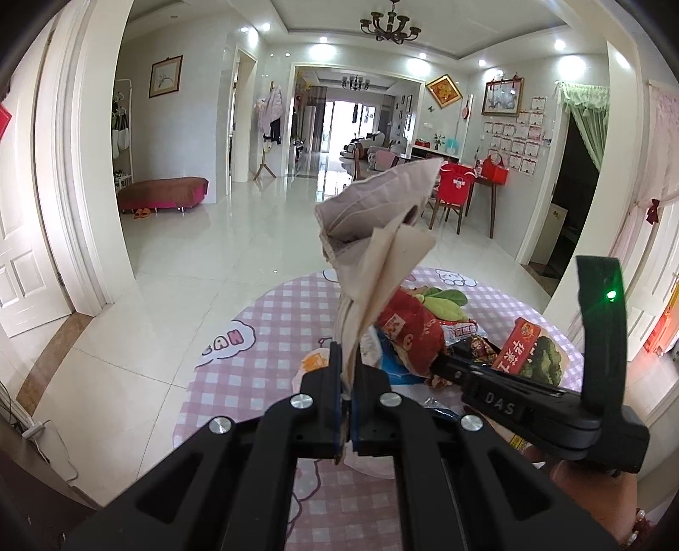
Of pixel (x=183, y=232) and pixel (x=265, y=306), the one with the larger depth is pixel (x=183, y=232).
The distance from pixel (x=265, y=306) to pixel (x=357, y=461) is 0.7 feet.
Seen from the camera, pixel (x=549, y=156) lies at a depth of 5.7 feet.
